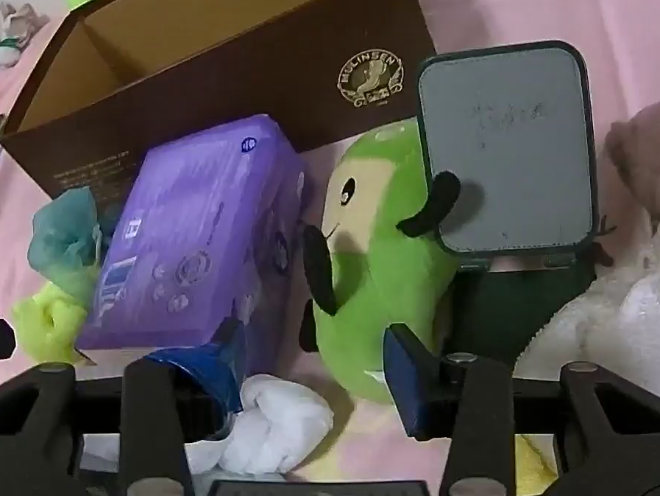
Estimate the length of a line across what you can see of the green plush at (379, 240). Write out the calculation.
True size ≈ 12.4 cm
Opposite edges: (375, 399), (383, 127)
Apparent size = √((383 - 375)² + (399 - 127)²) = 272 px
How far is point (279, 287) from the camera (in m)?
0.296
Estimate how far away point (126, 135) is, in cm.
35.0
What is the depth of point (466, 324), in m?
0.252
